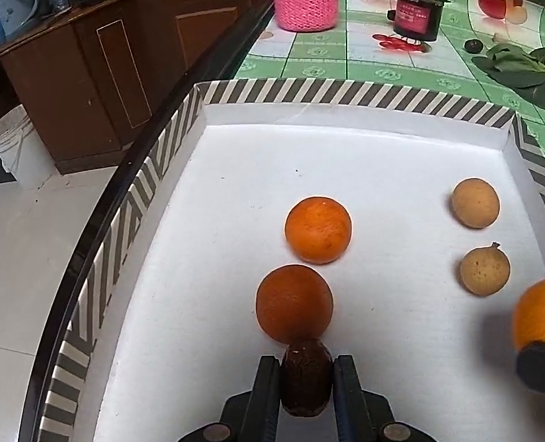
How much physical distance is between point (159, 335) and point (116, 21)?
1.32 meters

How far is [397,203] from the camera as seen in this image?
0.18m

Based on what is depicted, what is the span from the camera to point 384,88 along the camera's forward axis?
20.6 centimetres

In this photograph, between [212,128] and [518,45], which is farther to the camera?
[518,45]

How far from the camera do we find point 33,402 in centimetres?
12.5

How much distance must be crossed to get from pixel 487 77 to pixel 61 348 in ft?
1.36

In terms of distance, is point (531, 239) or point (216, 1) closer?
point (531, 239)

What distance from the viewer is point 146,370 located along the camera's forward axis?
135 mm

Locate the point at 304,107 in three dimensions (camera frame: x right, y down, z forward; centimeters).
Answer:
(2.0, -7.7, 22.6)

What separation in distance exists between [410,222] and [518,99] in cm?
23.4

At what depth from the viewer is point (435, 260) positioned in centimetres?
15.8

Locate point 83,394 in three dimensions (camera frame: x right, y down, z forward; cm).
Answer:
(-7.8, 6.5, 11.2)

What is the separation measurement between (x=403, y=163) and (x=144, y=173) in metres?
0.15

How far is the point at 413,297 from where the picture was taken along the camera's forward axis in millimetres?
147

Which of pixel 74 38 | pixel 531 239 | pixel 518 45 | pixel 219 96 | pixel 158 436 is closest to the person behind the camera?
pixel 158 436

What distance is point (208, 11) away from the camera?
1077 mm

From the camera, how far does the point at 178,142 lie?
0.20 meters

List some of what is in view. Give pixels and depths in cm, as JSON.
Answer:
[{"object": "white tray", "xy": [266, 144], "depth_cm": 22.6}, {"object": "small dark fruit", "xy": [305, 376], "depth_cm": 10.7}]
